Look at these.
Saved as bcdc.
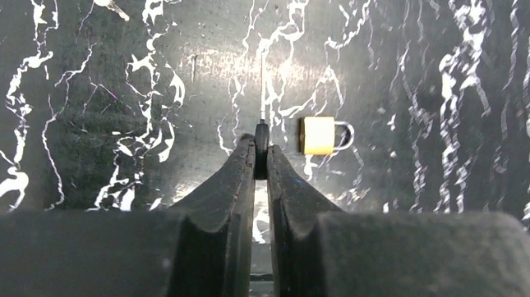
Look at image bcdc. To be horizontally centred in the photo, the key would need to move right.
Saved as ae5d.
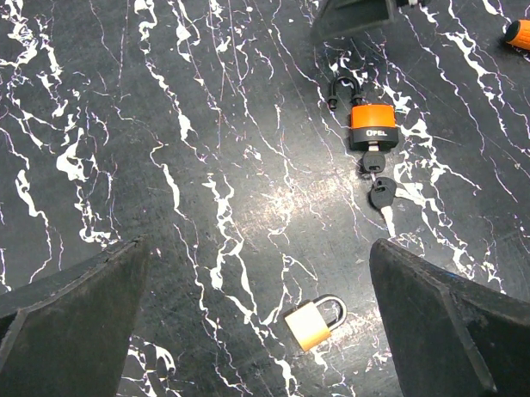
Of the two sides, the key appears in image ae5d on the right.
